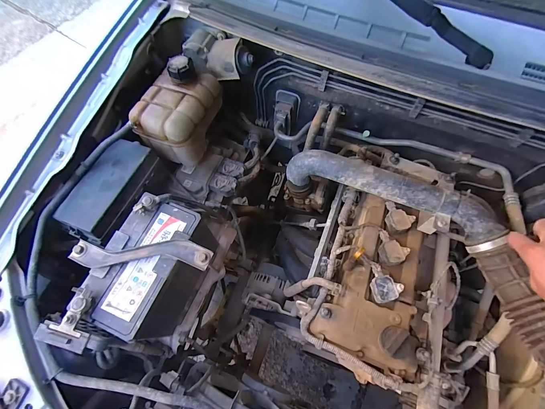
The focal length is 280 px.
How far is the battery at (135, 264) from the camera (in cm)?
55.3
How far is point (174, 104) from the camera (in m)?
0.576
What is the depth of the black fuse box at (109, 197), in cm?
59.9
